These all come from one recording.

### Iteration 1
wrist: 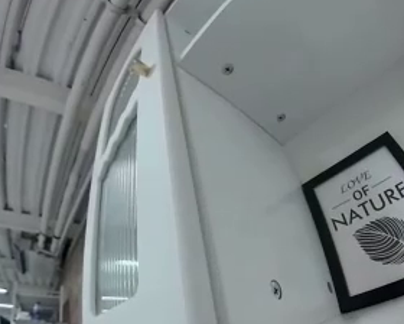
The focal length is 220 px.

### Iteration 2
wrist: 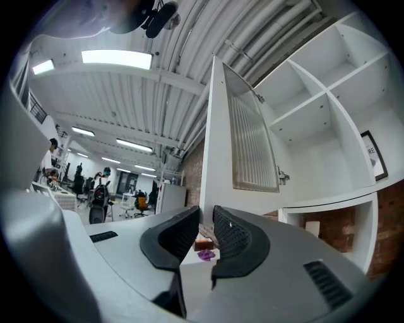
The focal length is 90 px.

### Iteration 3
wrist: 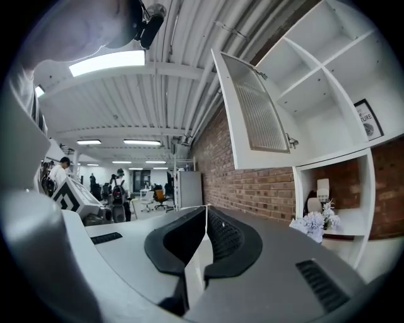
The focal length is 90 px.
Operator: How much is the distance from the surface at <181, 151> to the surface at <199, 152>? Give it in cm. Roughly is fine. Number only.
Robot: 161
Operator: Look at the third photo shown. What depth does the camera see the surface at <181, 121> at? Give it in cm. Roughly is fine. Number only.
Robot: 259
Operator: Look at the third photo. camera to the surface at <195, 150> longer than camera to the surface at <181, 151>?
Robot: No.
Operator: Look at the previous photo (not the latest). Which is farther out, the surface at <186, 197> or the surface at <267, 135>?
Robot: surface at <186, 197>
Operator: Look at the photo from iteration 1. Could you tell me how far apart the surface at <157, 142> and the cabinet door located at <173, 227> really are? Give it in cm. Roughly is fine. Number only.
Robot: 7
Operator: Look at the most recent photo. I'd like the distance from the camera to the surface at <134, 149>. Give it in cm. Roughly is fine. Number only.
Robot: 369
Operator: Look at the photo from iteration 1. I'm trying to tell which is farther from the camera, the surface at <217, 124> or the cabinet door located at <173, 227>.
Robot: surface at <217, 124>
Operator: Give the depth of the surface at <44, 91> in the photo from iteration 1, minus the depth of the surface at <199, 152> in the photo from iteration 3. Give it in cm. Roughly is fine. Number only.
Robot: -127
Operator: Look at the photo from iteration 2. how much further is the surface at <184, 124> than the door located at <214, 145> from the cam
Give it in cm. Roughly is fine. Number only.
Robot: 214
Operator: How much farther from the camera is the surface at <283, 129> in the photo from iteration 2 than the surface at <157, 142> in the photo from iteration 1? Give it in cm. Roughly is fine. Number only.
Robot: 16
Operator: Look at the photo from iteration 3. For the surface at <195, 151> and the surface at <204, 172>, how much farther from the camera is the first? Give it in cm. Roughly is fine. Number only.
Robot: 87
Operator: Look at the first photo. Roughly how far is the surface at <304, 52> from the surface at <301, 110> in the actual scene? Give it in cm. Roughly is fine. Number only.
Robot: 10
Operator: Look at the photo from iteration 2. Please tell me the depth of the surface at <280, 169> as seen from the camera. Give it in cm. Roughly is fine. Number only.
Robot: 26
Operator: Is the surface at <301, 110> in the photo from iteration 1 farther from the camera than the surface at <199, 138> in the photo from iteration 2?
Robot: No.
